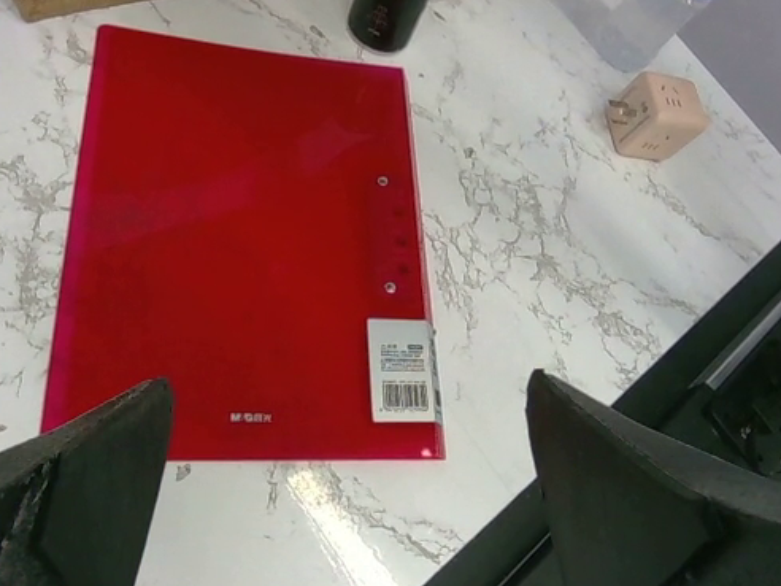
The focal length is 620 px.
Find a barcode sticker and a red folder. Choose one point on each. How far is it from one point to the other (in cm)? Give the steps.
Barcode sticker: at (402, 351), depth ≈ 41.7 cm
Red folder: at (243, 223), depth ≈ 42.6 cm
Gap in the image plane ≈ 13.9 cm
Depth gap = 42.6 - 41.7 = 0.9 cm
Total distance = sqrt(gap in the image plane^2 + depth gap^2) = sqrt(13.9^2 + 0.9^2) = 13.9 cm
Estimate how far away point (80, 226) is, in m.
0.392
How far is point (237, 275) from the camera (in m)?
0.410
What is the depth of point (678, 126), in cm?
53.8
